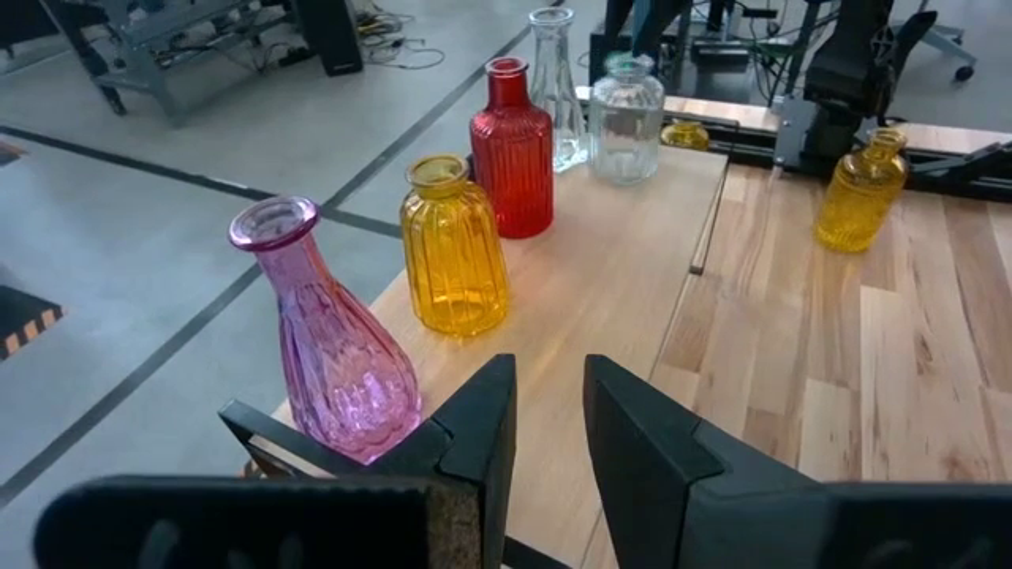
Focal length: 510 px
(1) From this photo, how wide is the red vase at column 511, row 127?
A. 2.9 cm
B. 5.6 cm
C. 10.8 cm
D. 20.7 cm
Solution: B
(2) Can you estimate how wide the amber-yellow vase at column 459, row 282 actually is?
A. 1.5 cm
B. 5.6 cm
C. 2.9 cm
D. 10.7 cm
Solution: B
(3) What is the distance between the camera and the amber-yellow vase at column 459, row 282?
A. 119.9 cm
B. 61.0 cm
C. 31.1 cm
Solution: C
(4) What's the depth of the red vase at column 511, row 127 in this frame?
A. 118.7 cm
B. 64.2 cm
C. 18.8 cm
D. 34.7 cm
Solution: D
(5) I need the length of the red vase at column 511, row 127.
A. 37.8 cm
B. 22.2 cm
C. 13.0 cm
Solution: C
